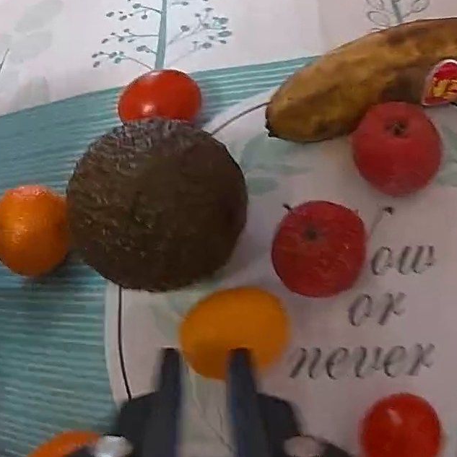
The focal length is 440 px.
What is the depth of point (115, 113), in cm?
21.9
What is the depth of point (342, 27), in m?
0.194
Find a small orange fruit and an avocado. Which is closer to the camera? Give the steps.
Small orange fruit: pixel (27, 227), depth: about 17.1 cm
Avocado: pixel (155, 197), depth: about 12.7 cm
Comparison: 12.7 < 17.1
Closer to the camera: avocado
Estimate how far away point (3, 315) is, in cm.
20.1
